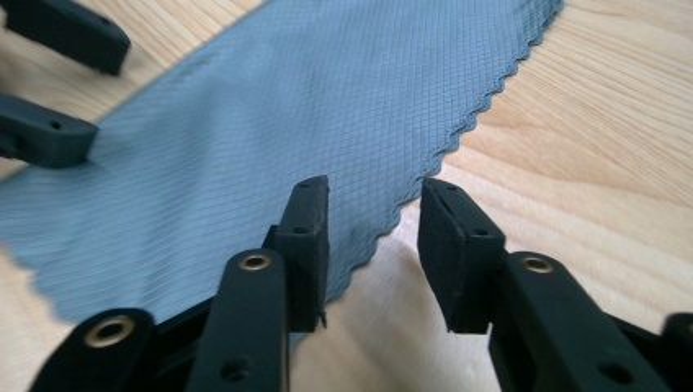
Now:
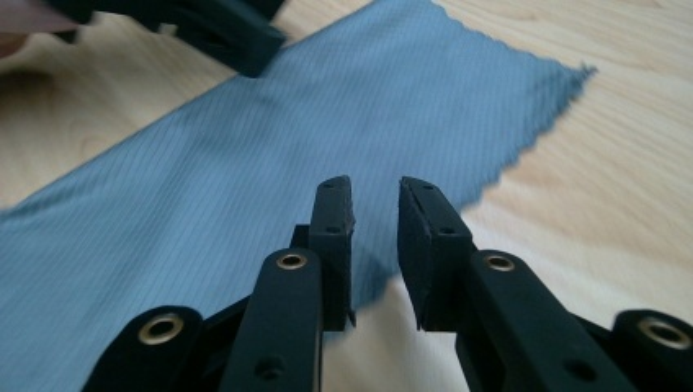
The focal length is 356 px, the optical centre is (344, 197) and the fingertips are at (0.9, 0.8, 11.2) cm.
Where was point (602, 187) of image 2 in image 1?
[571, 126]
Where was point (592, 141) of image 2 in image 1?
[560, 84]
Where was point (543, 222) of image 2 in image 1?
[514, 161]
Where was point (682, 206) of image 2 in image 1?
[648, 142]
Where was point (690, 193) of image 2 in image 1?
[655, 129]
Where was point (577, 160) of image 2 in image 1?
[547, 103]
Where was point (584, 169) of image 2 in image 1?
[554, 110]
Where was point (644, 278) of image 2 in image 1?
[613, 210]
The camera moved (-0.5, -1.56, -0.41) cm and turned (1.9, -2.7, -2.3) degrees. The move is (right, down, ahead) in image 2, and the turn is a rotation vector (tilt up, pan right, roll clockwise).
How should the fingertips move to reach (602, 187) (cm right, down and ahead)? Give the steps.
In image 1: (571, 126)
Lens distortion: small
Without the rotation = (571, 126) rotated by (-1.9, 2.7, 2.3) degrees = (596, 146)
Shift in y = 146 - 187 = -41 px
Pixels from centre = 146 - 197 = -51 px
Depth = (focal length * move down - pixels from centre * move ahead) / shift = (356 * (-1.56) - (-51) * (-0.41)) / (-41) = (-555.36 - 20.91) / (-41) = -576.27 / (-41) = 14.1 cm
Right of the camera = (x - centre x) * depth / focal length = (602 - 344) * 14.1 / 356 = 10.2 cm
Down from the camera = (y - centre y) * depth / focal length = (187 - 197) * 14.1 / 356 = -0.4 cm
From the fingertips = (right, down, depth) - fingertips = (10.2, -0.4, 14.1) - (0.9, 0.8, 11.2) = (9.3, -1.2, 2.9) cm
Between the fingers? no
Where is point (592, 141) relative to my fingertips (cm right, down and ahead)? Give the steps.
In image 1: (560, 84)
Lens distortion: small
Without the rotation = (560, 84) rotated by (-1.9, 2.7, 2.3) degrees = (586, 103)
Shift in y = 103 - 141 = -38 px
Pixels from centre = 103 - 197 = -94 px
Depth = (focal length * move down - pixels from centre * move ahead) / shift = (356 * (-1.56) - (-94) * (-0.41)) / (-38) = (-555.36 - 38.54) / (-38) = -593.9 / (-38) = 15.6 cm
Right of the camera = (x - centre x) * depth / focal length = (592 - 344) * 15.6 / 356 = 10.9 cm
Down from the camera = (y - centre y) * depth / focal length = (141 - 197) * 15.6 / 356 = -2.5 cm
From the fingertips = (right, down, depth) - fingertips = (10.9, -2.5, 15.6) - (0.9, 0.8, 11.2) = (10.0, -3.3, 4.4) cm
Between the fingers? no
